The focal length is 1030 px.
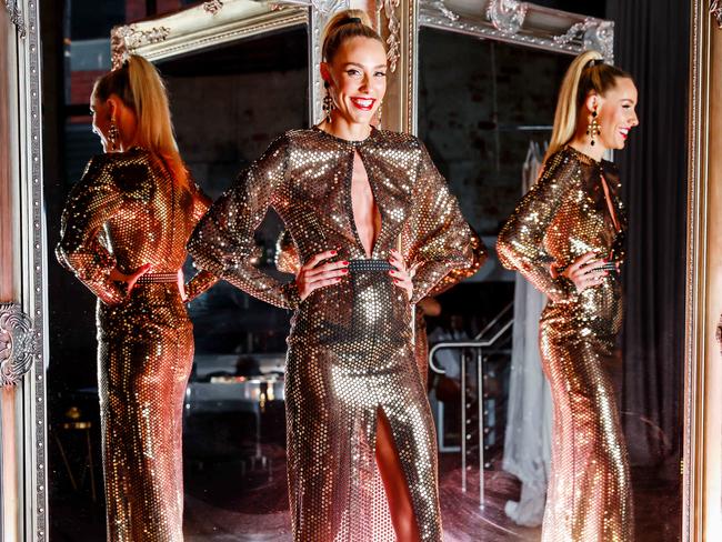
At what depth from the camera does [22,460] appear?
3.61m

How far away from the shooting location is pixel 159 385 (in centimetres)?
360

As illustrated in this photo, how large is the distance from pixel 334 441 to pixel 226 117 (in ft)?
4.66

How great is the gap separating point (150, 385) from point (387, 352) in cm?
98

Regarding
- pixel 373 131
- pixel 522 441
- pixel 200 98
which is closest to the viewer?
pixel 373 131

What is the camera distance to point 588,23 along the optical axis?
429cm

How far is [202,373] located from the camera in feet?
12.7

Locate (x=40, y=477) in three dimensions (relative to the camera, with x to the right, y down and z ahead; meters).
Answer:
(-1.13, 0.73, 3.64)

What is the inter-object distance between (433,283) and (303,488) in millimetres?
768

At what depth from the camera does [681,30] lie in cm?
434

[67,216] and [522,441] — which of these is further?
[522,441]

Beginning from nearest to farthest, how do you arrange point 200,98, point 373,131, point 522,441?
1. point 373,131
2. point 200,98
3. point 522,441

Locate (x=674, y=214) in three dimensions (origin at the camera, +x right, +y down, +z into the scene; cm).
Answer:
(133, -24, 437)

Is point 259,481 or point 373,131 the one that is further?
point 259,481

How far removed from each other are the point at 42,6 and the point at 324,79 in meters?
1.15

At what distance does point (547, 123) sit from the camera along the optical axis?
4410 millimetres

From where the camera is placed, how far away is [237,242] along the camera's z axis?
3143 millimetres

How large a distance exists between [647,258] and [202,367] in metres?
1.92

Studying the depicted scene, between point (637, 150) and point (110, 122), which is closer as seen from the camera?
point (110, 122)

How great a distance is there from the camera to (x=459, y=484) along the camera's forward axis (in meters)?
4.41

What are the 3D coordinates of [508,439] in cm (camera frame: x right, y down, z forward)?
(64, 73, 450)

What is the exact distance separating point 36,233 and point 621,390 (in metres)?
2.45

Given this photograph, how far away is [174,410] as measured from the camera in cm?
369
